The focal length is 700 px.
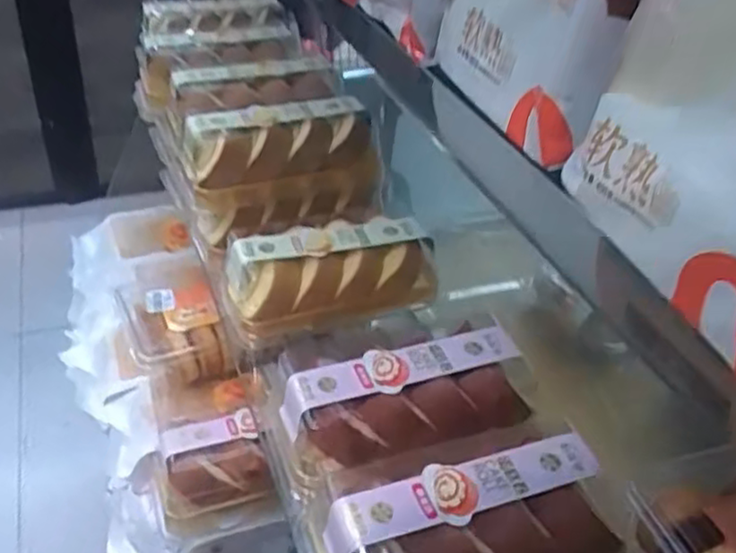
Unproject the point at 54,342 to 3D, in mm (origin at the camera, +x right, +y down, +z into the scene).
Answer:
(-871, 183, 1910)

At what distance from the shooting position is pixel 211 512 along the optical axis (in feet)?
2.053

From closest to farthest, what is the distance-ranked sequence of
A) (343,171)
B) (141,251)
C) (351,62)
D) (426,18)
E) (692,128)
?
(692,128) → (426,18) → (351,62) → (343,171) → (141,251)

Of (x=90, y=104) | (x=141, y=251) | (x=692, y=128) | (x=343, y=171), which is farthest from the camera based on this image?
(x=90, y=104)

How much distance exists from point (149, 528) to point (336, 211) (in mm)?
363

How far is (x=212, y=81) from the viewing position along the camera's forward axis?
30.99 inches

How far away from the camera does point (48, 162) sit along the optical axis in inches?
85.77

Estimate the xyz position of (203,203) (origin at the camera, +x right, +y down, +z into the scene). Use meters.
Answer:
(-0.161, -0.071, 0.677)

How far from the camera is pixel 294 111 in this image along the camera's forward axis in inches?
28.62

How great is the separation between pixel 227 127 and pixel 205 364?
24.9 centimetres

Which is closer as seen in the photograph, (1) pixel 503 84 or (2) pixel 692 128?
(2) pixel 692 128

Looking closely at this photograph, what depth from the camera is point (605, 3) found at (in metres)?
0.274

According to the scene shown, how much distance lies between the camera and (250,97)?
77.1 cm

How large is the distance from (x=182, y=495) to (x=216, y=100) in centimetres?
41.8

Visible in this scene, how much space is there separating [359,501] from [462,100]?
0.248 m

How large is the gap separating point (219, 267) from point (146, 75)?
293 millimetres

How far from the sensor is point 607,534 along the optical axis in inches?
18.72

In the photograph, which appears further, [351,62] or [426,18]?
[351,62]

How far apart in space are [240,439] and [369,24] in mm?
379

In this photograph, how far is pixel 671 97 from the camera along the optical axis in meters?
0.247

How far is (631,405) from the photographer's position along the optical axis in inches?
47.35

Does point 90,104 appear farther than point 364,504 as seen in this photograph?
Yes

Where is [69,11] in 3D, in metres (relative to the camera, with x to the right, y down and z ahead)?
(-0.850, -0.754, 1.961)
